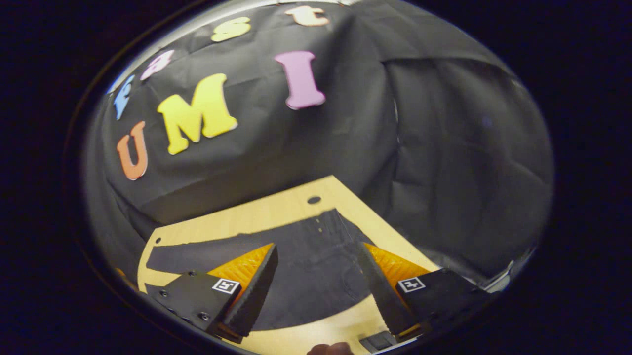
the jeans at pixel (x=316, y=256)/pixel (x=359, y=139) closer to camera: The jeans at pixel (x=316, y=256)
pixel (x=336, y=118)/pixel (x=222, y=124) closer to camera: Pixel (x=222, y=124)
pixel (x=312, y=88)/pixel (x=378, y=165) closer to camera: Pixel (x=312, y=88)
measured depth of pixel (x=314, y=131): 66.2 cm
viewer distance to pixel (x=383, y=80): 60.2 cm
